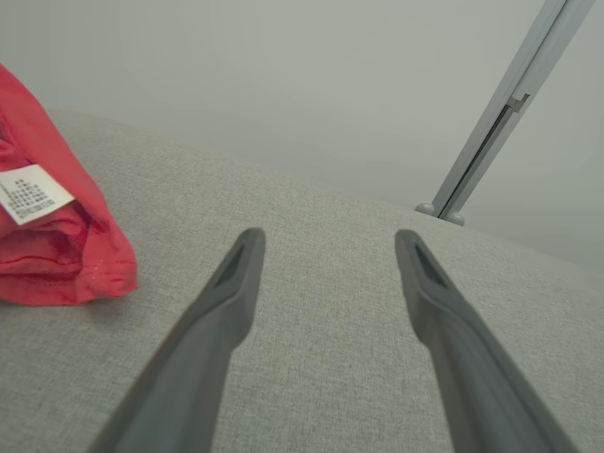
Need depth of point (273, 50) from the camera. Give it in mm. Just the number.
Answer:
602
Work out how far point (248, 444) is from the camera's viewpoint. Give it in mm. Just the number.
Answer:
171
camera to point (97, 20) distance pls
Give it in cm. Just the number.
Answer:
63.5
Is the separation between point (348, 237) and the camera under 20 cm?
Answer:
No.
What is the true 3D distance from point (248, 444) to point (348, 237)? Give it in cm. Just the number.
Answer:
19.2
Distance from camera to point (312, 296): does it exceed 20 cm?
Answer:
Yes.
